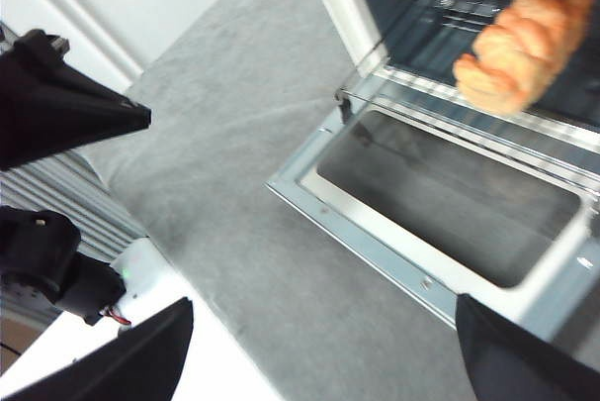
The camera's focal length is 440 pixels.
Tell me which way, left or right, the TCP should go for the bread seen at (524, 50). right
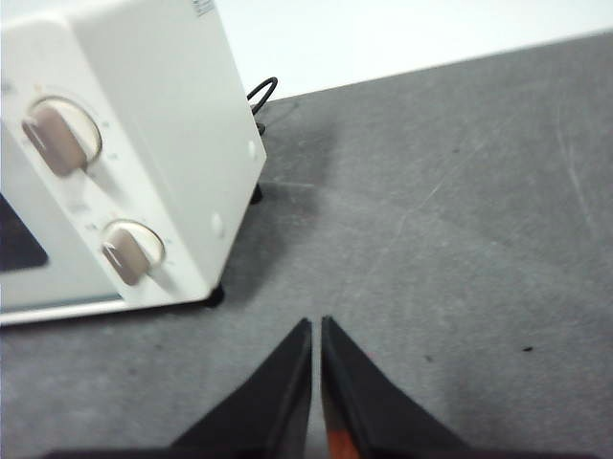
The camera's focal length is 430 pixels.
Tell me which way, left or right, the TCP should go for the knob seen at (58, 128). left
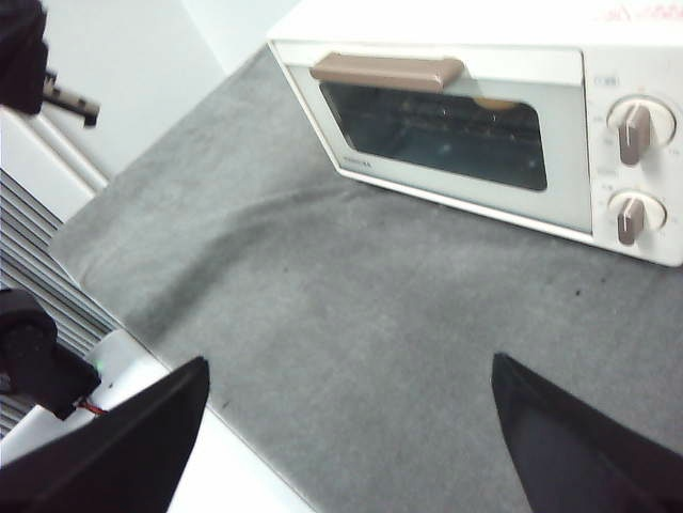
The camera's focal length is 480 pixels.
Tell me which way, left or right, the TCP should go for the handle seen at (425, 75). right
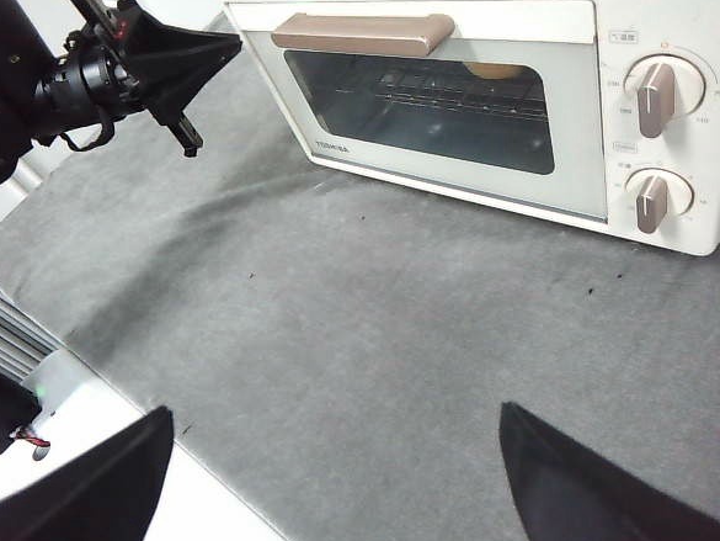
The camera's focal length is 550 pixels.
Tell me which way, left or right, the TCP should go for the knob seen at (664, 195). right
